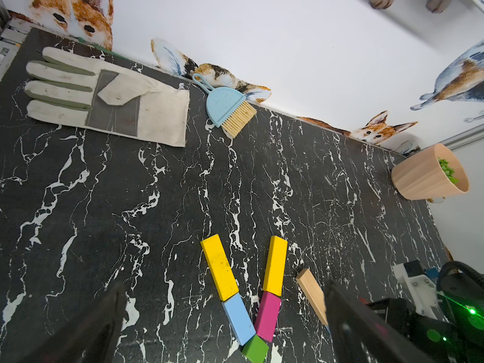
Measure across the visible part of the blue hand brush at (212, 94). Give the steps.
True size: about 15.4 cm
Opposite edges: (192, 76), (245, 124)
Apparent size = sqrt((245 - 192)^2 + (124 - 76)^2) = 72 px
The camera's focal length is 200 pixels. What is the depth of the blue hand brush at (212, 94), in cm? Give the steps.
Distance from the camera = focal length * true size / apparent size = 200 * 15.4 / 72 = 42.8 cm
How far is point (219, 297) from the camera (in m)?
0.316
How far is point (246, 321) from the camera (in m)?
0.304
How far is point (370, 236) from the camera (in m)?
0.495
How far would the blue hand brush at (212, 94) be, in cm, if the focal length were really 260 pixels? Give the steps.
Distance from the camera = focal length * true size / apparent size = 260 * 15.4 / 72 = 55.6 cm
